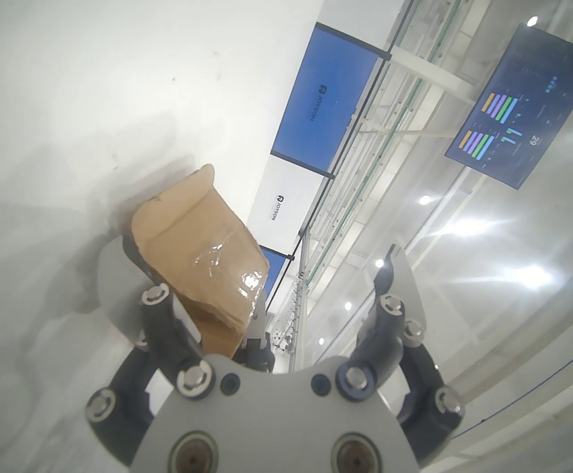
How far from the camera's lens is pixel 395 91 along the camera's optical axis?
148.58 inches

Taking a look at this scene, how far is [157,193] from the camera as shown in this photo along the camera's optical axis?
12.5 centimetres

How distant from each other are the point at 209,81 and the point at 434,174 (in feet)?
16.699

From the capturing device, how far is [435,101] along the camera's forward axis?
373.3 cm

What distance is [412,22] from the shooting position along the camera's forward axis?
2.852 m

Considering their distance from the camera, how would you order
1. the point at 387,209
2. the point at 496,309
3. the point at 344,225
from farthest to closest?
1. the point at 344,225
2. the point at 387,209
3. the point at 496,309

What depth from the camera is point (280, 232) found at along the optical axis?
132.49 inches

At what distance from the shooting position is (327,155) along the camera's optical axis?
2806 millimetres

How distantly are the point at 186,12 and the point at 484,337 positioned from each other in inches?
200.13

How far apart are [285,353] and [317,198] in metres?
5.745

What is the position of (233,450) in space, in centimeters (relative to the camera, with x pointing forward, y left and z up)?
(4.6, 1.0, -4.9)

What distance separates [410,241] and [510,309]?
1.923m

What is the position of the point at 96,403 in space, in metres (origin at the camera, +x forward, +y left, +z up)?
(0.062, 0.057, -0.053)

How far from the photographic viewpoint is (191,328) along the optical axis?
82 mm

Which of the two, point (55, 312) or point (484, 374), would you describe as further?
point (484, 374)

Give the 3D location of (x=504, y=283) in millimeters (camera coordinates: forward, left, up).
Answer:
(3131, -3561, -747)

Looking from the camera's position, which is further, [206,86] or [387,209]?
[387,209]

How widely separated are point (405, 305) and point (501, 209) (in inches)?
185.86

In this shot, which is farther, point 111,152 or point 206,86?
point 206,86

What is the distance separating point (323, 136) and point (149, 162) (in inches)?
116.46

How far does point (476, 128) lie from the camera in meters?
2.442

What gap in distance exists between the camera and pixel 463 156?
8.650ft

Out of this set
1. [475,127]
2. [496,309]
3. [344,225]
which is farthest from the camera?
[344,225]
